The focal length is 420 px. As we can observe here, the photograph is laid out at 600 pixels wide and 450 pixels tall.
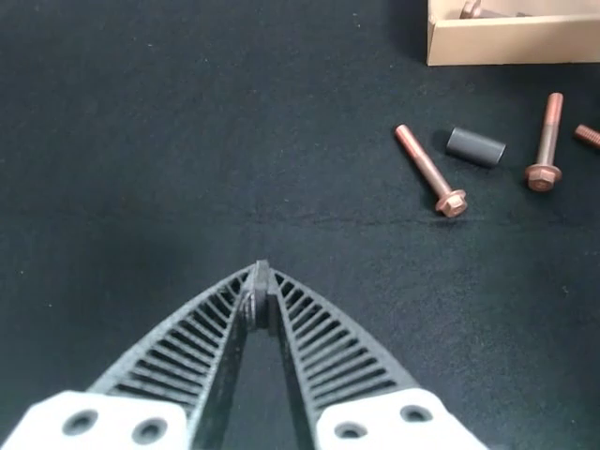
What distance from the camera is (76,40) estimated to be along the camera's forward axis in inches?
16.31

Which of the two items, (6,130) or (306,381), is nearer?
(306,381)

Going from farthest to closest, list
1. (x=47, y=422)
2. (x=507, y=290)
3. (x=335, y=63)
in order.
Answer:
(x=335, y=63) → (x=507, y=290) → (x=47, y=422)

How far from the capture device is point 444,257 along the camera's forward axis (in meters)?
0.26

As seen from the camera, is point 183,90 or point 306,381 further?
point 183,90

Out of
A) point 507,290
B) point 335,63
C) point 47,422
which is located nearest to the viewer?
point 47,422

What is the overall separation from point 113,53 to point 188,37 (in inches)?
2.94

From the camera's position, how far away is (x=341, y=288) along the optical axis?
269mm

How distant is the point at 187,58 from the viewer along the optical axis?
37.3cm

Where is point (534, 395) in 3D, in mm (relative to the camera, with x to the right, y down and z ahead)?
(124, 88, 225)

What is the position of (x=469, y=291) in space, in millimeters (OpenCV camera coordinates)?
(100, 37, 252)

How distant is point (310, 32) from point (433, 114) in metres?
0.13

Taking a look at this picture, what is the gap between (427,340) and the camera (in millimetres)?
247

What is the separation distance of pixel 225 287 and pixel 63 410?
0.05 m

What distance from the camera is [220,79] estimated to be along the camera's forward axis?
356mm

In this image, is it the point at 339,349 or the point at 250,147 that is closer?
the point at 339,349

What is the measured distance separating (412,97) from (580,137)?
0.11 metres

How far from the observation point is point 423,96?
1.018 ft

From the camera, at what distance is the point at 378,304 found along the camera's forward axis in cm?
26.1

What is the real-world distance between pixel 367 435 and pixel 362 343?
0.03 meters

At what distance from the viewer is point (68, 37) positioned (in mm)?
419

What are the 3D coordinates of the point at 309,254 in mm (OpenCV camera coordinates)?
(6, 17, 282)

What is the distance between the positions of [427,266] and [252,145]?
0.515ft
